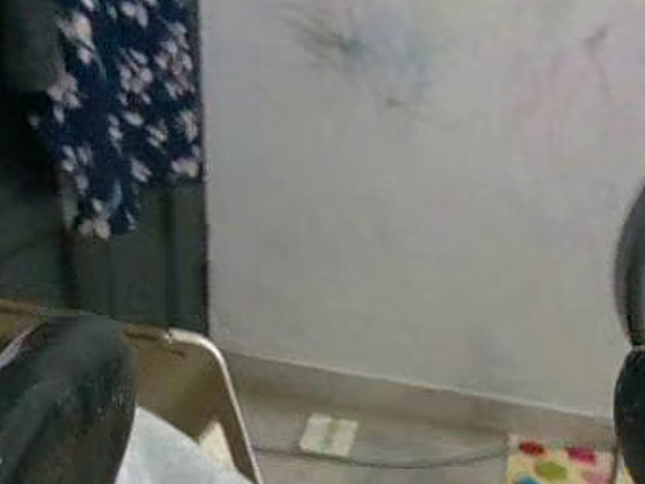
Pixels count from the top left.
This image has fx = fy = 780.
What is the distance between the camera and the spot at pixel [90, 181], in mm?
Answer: 897
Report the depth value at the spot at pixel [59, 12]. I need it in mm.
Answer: 839
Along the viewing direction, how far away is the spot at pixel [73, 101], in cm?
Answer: 86.7
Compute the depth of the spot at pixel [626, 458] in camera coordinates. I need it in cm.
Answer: 10.1
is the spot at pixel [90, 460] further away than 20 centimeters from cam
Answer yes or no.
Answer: No.
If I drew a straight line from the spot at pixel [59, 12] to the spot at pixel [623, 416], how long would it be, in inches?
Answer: 33.3
